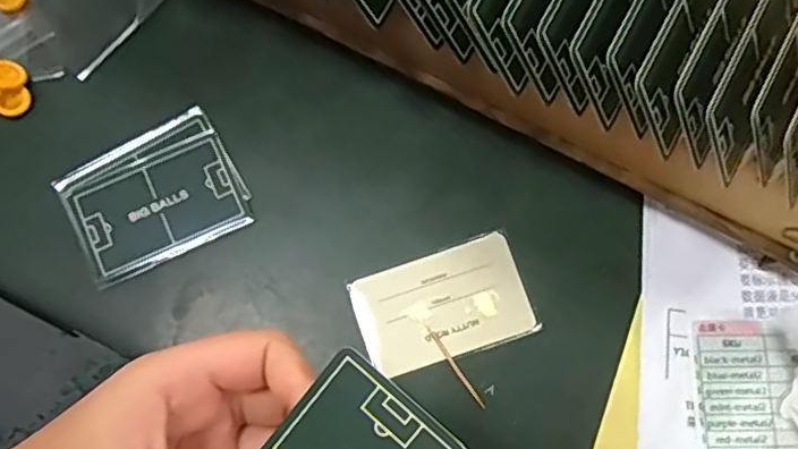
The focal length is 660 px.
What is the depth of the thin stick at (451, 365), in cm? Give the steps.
Edges: (424, 324), (485, 408)
True span ≈ 5.3 cm
Apparent span = √((485 - 424)² + (408 - 324)²) = 104 px
Depth = focal length × true span / apparent span = 660 × 5.3 / 104 = 33.6 cm
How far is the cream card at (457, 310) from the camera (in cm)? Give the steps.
Edges: (361, 335), (521, 278)
True span ≈ 8.8 cm
Apparent span = √((521 - 361)² + (335 - 278)²) = 170 px
Depth = focal length × true span / apparent span = 660 × 8.8 / 170 = 34.2 cm
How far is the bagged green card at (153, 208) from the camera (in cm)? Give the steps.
Edges: (76, 236), (232, 158)
True span ≈ 9.3 cm
Apparent span = √((232 - 76)² + (236 - 158)²) = 174 px
Depth = focal length × true span / apparent span = 660 × 9.3 / 174 = 35.3 cm
